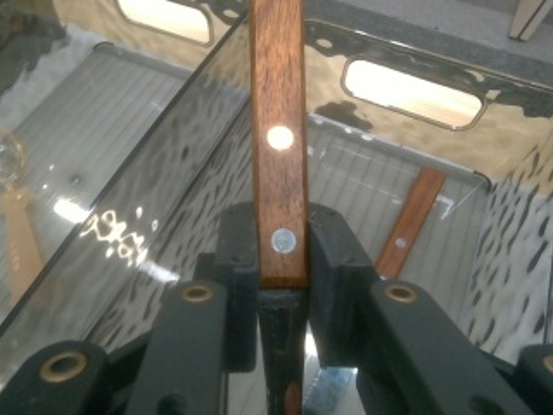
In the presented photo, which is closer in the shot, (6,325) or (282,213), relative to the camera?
(282,213)

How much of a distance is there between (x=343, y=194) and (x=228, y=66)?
111 millimetres

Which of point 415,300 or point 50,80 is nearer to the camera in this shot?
point 415,300

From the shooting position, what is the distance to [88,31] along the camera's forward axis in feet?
1.005

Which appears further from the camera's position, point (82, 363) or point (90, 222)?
point (90, 222)

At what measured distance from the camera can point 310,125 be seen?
0.285m

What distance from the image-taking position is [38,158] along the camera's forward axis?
257 mm

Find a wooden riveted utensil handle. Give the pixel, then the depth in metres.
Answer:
[279, 130], 0.083 metres

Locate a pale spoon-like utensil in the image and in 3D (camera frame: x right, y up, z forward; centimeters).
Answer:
(12, 208), at (-17.1, -0.1, 22.8)

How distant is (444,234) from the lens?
0.813 ft

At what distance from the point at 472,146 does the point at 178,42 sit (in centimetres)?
22.3

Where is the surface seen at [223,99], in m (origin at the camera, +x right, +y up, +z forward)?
(-0.035, 0.071, 0.246)

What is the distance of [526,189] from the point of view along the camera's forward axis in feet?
0.694

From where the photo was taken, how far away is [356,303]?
0.234 feet

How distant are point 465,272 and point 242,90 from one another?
0.189 m

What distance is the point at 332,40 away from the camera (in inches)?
9.11

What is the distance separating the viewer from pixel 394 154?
0.901 ft

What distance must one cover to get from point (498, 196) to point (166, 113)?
0.675 feet

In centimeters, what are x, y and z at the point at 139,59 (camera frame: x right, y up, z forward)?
(-11.7, 12.6, 31.0)
